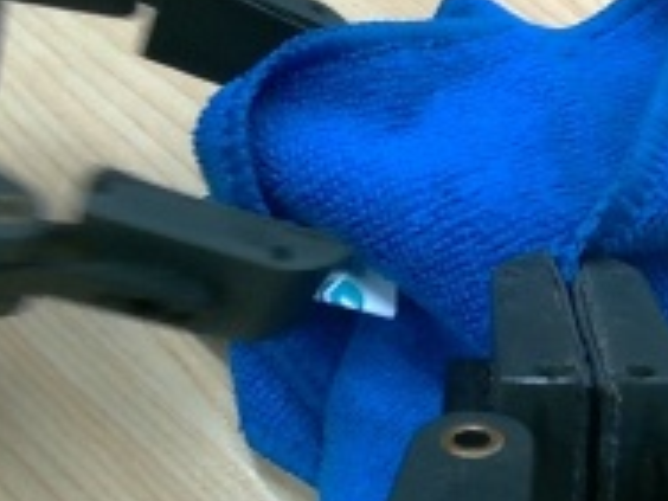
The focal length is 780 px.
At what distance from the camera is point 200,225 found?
0.392 ft

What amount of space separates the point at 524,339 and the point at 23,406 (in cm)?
14.3

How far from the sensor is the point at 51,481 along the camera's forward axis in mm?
176

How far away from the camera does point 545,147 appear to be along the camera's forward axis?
0.135 metres

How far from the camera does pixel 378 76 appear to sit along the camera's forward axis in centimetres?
13.8

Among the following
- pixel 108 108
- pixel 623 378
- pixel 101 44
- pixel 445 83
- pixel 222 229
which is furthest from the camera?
pixel 101 44

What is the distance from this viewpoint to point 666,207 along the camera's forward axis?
10.2cm

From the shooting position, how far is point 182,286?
122 millimetres

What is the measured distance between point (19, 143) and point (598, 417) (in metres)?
0.221

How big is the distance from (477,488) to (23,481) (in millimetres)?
141

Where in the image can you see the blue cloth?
[577, 179]

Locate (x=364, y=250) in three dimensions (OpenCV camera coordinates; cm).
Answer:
(0.5, 0.0, 12.6)

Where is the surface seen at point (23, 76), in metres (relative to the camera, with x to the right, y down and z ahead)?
(-0.098, -0.057, 0.278)

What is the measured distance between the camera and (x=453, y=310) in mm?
119

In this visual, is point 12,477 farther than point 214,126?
Yes

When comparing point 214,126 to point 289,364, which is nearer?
point 214,126

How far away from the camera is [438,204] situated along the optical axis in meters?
0.119

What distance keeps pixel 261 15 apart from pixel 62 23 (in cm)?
16.1
